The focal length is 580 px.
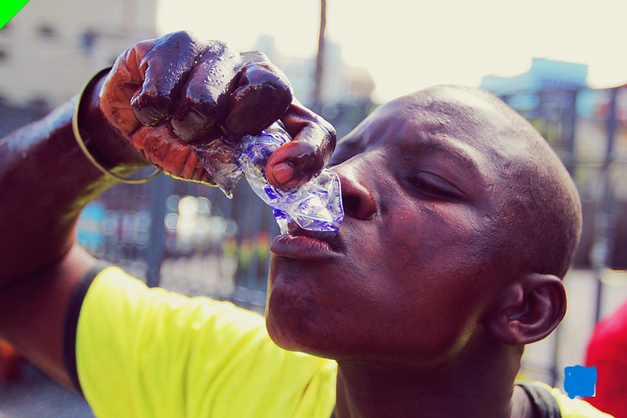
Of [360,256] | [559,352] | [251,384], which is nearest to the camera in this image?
[360,256]

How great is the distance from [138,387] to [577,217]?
4.94 feet

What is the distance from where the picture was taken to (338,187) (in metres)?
1.44

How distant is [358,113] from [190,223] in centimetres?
299

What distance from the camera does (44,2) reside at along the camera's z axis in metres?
24.9

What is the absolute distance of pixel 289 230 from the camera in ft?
4.86

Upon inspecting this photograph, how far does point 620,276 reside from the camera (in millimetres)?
6723

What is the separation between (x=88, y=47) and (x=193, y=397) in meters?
20.4

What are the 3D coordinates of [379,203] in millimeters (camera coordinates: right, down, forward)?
(170, -15, 1493)

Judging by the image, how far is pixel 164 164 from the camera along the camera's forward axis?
1487 millimetres

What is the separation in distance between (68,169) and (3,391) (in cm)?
529

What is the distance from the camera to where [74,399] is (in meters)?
5.96

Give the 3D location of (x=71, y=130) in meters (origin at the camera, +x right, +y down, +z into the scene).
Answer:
(-0.80, -0.26, 1.91)

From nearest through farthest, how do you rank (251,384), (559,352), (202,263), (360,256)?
(360,256)
(251,384)
(559,352)
(202,263)

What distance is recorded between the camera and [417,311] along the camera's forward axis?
1.42 m

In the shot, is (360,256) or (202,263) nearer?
(360,256)

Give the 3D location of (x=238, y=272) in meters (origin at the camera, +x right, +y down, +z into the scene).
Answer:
(-0.88, 0.74, 6.80)

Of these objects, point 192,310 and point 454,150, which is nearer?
point 454,150

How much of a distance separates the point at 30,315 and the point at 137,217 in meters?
6.34

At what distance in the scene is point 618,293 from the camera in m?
8.77

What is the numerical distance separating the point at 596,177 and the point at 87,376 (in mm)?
4098

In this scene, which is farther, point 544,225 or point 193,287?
point 193,287

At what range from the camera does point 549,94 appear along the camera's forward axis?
451 centimetres
